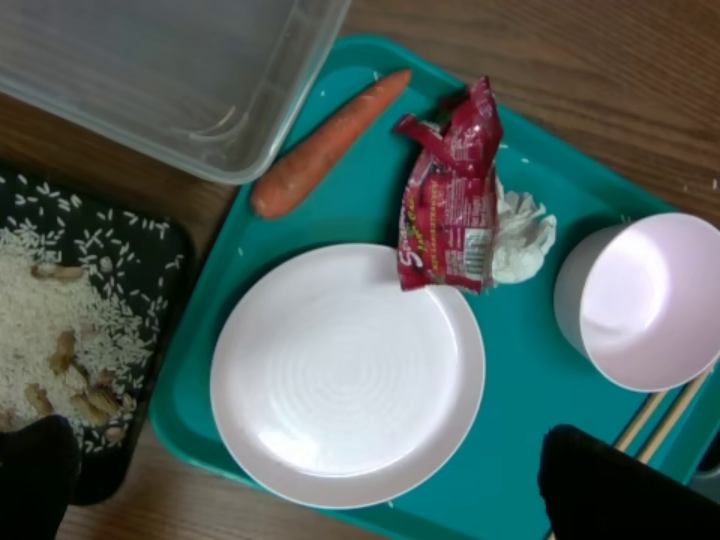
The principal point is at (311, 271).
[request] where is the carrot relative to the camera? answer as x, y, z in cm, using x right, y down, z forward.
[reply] (-0.7, -5.9, 29.2)
